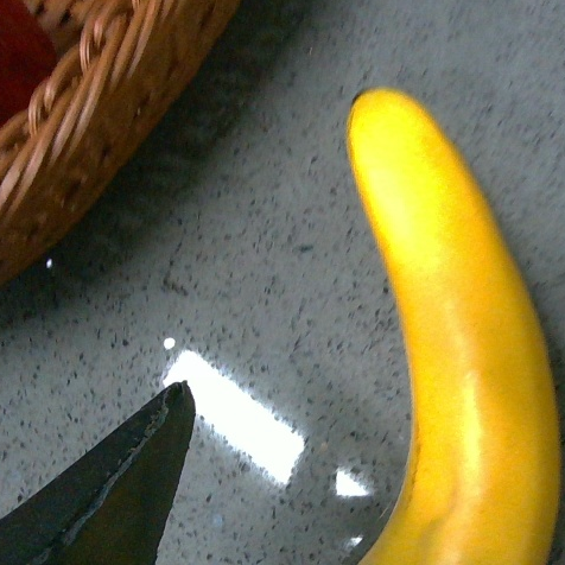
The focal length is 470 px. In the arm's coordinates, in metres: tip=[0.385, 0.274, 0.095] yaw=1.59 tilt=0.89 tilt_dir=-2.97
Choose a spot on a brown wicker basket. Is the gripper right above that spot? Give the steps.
Brown wicker basket: at (132, 49)
Where the gripper would land: (386, 415)
Gap right in the picture ≈ -0.065 m
Gap up in the picture ≈ 0.094 m
Picture right, in the arm's axes = (cos(yaw), sin(yaw)) = (cos(1.59), sin(1.59)) = (-0.019, 1.000)
Picture up, in the arm's axes = (-sin(yaw), cos(yaw)) = (-1.000, -0.019)
Move = gap right * picture right + gap up * picture up = -0.065 * (-0.019, 1.000) + 0.094 * (-1.000, -0.019) = (-0.093, -0.067) m
Goal = tip + move = (0.385, 0.274) + (-0.093, -0.067) = (0.292, 0.207) m
Length of the move = sqrt((-0.093)^2 + (-0.067)^2) = 0.115 m
Lined up (within 0.02 m)? 0.115 >= 0.02, so no
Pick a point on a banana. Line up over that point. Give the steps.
Banana: at (477, 502)
Where the gripper would land: (386, 415)
Gap right in the picture ≈ 0.024 m
Gap up in the picture ≈ -0.023 m
Picture right, in the arm's axes = (cos(yaw), sin(yaw)) = (cos(1.59), sin(1.59)) = (-0.019, 1.000)
Picture up, in the arm's axes = (-sin(yaw), cos(yaw)) = (-1.000, -0.019)
Move = gap right * picture right + gap up * picture up = 0.024 * (-0.019, 1.000) + (-0.023) * (-1.000, -0.019) = (0.023, 0.024) m
Goal = tip + move = (0.385, 0.274) + (0.023, 0.024) = (0.408, 0.298) m
Length of the move = sqrt(0.023^2 + 0.024^2) = 0.033 m
Lined up before the move (within 0.02 m)? 0.033 >= 0.02, so no
